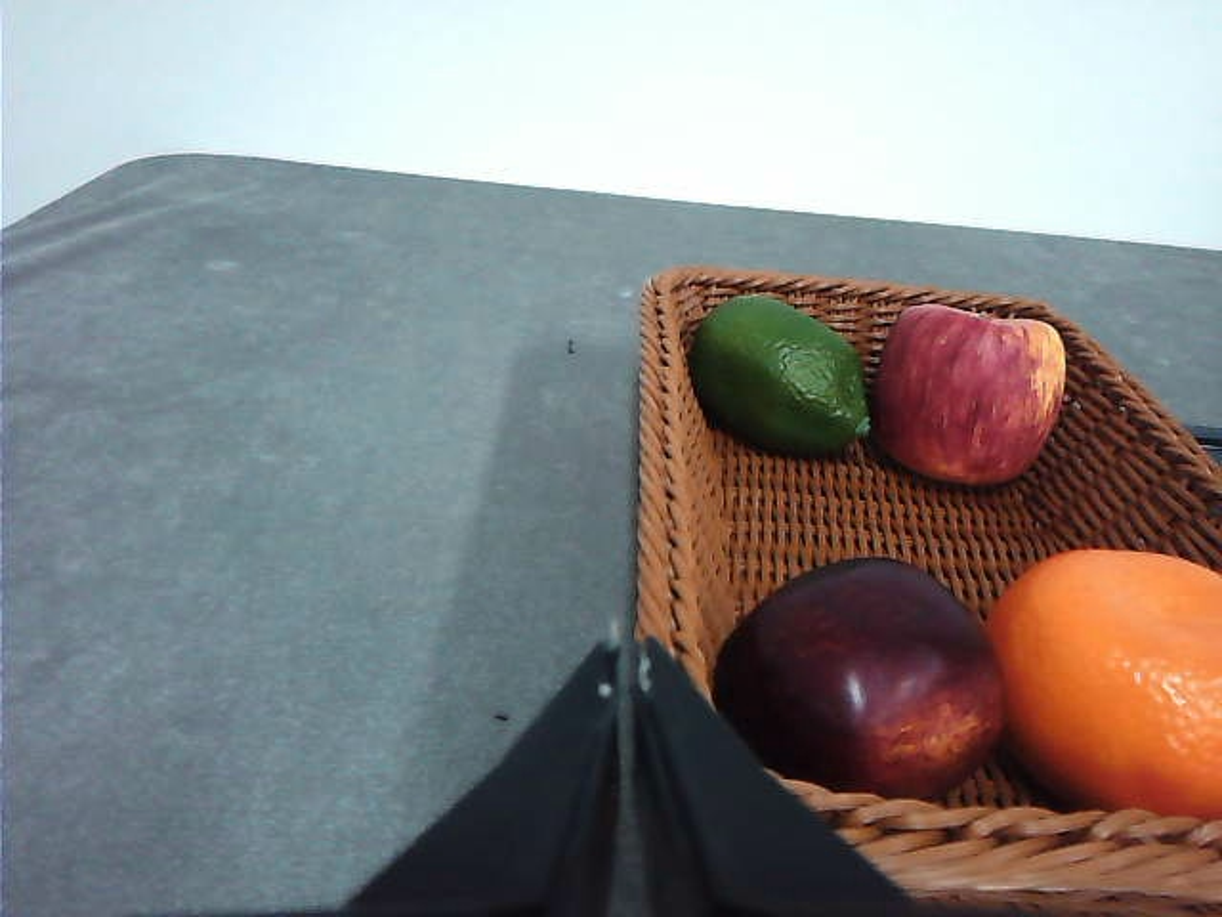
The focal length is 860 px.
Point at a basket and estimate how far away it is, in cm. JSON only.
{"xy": [736, 516], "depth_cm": 33.2}
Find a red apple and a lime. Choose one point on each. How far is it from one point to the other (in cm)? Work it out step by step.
Red apple: at (969, 386), depth ≈ 32.6 cm
Lime: at (778, 381), depth ≈ 34.4 cm
Gap in the image plane ≈ 6.8 cm
Depth gap = 34.4 - 32.6 = 1.8 cm
Straight-line distance = √(gap in the image plane² + depth gap²) = √(6.8² + 1.8²) = 7.0 cm
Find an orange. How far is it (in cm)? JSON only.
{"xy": [1104, 635], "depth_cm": 21.2}
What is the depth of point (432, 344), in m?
0.45
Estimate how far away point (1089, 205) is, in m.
0.71
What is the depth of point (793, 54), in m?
0.65
